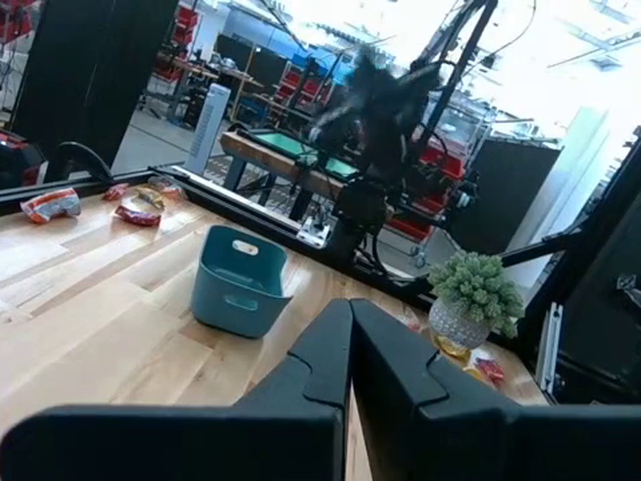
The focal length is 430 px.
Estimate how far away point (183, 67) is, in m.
5.199
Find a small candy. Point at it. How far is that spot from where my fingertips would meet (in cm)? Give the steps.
Where the fingertips would meet: pixel (353, 320), depth: about 11.0 cm
Small candy: pixel (54, 205), depth: about 49.6 cm
Forward = object depth - fingertip depth = 49.6 - 11.0 = 38.6 cm
Right of the fingertips: about -31.0 cm
Down from the fingertips: about -6.4 cm
Straight-line distance = sqrt(forward^2 + right^2 + down^2) = sqrt(38.6^2 + (-31.0)^2 + (-6.4)^2) = 49.9 cm
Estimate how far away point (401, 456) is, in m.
0.066
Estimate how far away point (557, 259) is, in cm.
72.6
